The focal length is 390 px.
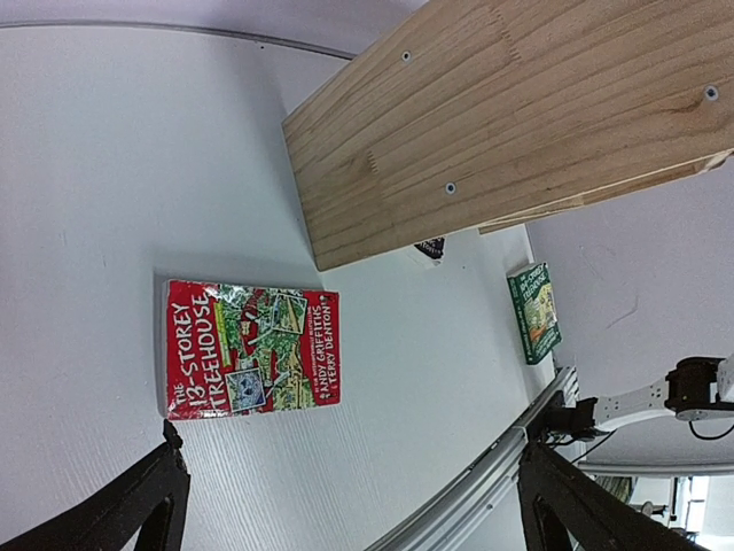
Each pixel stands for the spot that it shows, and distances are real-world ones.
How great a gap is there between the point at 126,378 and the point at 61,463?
105 mm

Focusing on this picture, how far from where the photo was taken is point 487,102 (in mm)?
269

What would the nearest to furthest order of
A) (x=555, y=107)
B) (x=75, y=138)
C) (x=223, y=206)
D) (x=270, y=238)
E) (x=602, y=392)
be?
(x=555, y=107)
(x=75, y=138)
(x=223, y=206)
(x=270, y=238)
(x=602, y=392)

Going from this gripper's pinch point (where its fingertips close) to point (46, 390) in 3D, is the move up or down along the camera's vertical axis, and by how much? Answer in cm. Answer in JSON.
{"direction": "down", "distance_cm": 5.3}

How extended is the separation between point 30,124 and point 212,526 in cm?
43.9

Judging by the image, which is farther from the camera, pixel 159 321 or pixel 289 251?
pixel 289 251

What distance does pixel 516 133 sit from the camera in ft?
0.85

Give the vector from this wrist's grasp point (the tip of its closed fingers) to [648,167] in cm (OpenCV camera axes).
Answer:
(18.6, -11.7, 10.1)

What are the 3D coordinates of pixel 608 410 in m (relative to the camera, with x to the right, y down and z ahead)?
(0.480, 0.269, 0.604)

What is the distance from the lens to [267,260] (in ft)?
1.40

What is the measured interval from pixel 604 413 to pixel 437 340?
39.0cm

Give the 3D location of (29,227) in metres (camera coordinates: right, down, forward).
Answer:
(-0.295, -0.037, 0.265)

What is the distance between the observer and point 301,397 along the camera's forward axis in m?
0.40

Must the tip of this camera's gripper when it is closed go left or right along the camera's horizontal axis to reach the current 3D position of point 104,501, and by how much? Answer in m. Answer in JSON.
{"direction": "left", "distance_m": 0.051}

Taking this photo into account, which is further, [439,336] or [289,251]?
[439,336]

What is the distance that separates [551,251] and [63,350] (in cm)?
95.8

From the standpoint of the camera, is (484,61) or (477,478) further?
(477,478)

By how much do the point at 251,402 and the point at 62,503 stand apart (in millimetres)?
217

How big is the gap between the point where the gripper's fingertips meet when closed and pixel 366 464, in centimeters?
41.2

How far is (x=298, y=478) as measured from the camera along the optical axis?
0.39m

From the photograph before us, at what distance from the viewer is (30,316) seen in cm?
25.6

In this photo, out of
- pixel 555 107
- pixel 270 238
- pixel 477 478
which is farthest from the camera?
pixel 477 478

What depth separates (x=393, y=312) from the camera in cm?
53.4

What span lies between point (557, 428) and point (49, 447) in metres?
0.87

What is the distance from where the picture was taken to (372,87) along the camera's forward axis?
35.1 cm

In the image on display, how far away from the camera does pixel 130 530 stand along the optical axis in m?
0.06

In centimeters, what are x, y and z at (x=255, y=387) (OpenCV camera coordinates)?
(-10.1, 11.8, 36.9)
